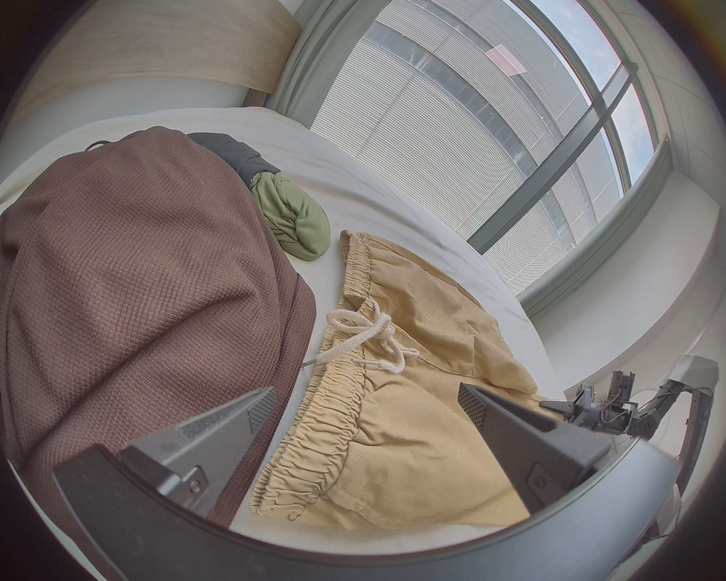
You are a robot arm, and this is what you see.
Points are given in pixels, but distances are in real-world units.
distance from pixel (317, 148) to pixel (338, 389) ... 75.5 centimeters
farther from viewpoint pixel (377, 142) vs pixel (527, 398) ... pixel (377, 142)
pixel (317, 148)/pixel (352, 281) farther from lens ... pixel (317, 148)
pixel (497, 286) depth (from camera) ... 87.3 centimeters
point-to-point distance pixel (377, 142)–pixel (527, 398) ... 126.9 centimeters
